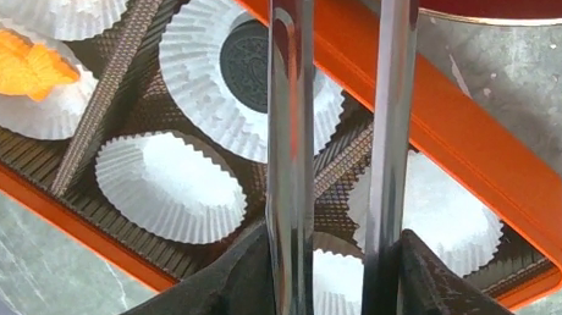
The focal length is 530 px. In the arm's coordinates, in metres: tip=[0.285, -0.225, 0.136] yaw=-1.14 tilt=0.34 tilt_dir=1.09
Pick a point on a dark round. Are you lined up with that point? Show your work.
Dark round: pixel (243, 50)
Where the gripper would land: (404, 59)
Gap right in the picture ≈ -0.073 m
Gap up in the picture ≈ 0.004 m
Picture right, in the arm's axes = (cos(yaw), sin(yaw)) = (cos(-1.14), sin(-1.14)) = (0.418, -0.909)
Picture up, in the arm's axes = (-sin(yaw), cos(yaw)) = (0.909, 0.418)
Move = gap right × picture right + gap up × picture up = -0.073 × (0.418, -0.909) + 0.004 × (0.909, 0.418) = (-0.027, 0.068) m
Target = tip + move = (0.285, -0.225) + (-0.027, 0.068) = (0.258, -0.157) m
Length of the move = √((-0.027)² + 0.068²) = 0.073 m
Lined up (within 0.02 m)? 0.073 ≥ 0.02, so no
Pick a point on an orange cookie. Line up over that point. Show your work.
Orange cookie: pixel (20, 68)
Where the gripper would land: (404, 59)
Gap right in the picture ≈ -0.210 m
Gap up in the picture ≈ -0.022 m
Picture right, in the arm's axes = (cos(yaw), sin(yaw)) = (cos(-1.14), sin(-1.14)) = (0.418, -0.909)
Picture up, in the arm's axes = (-sin(yaw), cos(yaw)) = (0.909, 0.418)
Move = gap right × picture right + gap up × picture up = -0.210 × (0.418, -0.909) + (-0.022) × (0.909, 0.418) = (-0.108, 0.182) m
Target = tip + move = (0.285, -0.225) + (-0.108, 0.182) = (0.177, -0.043) m
Length of the move = √((-0.108)² + 0.182²) = 0.212 m
Lined up before moving (within 0.02 m)? 0.212 ≥ 0.02, so no
